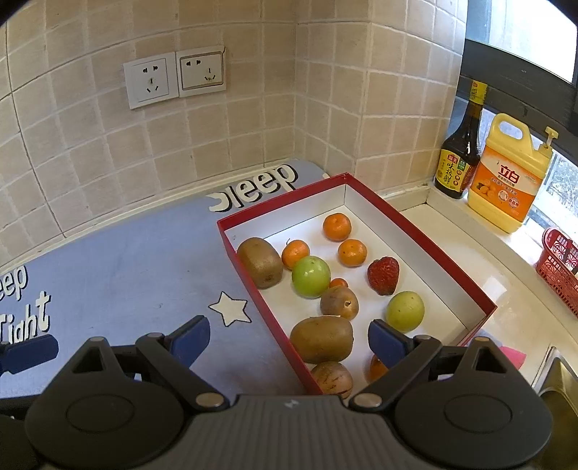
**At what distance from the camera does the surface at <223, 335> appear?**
The camera sees the surface at <223, 335> at a depth of 30.6 centimeters.

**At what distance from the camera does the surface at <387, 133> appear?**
The camera sees the surface at <387, 133> at a depth of 40.3 centimeters.

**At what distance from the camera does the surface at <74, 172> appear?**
The camera sees the surface at <74, 172> at a depth of 34.1 centimeters.

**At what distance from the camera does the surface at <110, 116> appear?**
The camera sees the surface at <110, 116> at a depth of 32.6 centimeters.

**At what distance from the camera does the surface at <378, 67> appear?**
The camera sees the surface at <378, 67> at a depth of 31.0 centimeters.

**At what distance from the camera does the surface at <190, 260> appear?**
The camera sees the surface at <190, 260> at a depth of 39.1 centimeters.

